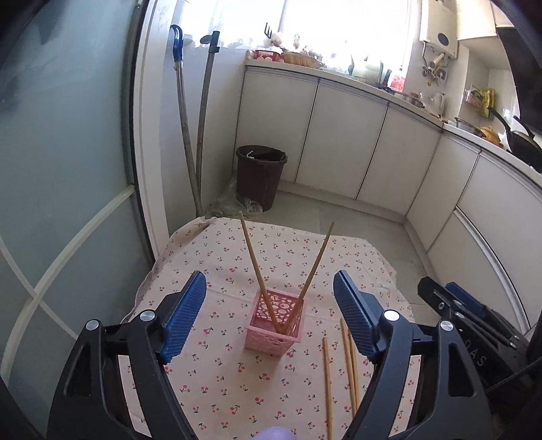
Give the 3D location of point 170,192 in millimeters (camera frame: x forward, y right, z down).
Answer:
(616, -323, -92)

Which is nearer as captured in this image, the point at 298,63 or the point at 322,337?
the point at 322,337

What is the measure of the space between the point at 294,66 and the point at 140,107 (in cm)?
93.9

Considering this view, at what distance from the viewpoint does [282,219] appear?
1.111 metres

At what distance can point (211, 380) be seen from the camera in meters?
0.250

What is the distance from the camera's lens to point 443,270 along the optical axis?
2.437 ft

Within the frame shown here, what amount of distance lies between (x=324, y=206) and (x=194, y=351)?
114.8cm

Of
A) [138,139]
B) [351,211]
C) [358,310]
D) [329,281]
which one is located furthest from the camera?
[351,211]

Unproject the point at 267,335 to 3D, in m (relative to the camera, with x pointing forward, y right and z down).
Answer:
(0.260, -0.005, 0.159)

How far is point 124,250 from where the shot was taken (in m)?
0.321

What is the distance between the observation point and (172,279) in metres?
0.395

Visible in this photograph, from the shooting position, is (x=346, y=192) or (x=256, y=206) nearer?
(x=256, y=206)

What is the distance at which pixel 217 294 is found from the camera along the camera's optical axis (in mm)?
391

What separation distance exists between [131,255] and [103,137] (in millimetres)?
236

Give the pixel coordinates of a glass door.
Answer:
[68, 169]

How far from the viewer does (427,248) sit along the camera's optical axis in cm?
92.8

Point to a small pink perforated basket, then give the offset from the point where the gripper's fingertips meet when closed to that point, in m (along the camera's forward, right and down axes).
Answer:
(275, 322), offset (0.177, 0.007, 0.127)

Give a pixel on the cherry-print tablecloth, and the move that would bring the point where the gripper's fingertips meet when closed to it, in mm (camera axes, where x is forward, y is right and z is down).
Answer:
(220, 257), offset (342, -117, 51)

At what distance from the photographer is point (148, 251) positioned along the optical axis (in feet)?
1.334

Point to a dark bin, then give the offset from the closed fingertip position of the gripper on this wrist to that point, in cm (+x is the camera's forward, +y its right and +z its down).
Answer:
(261, 176), offset (84.6, -4.6, -24.6)

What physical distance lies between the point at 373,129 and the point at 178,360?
1263 millimetres
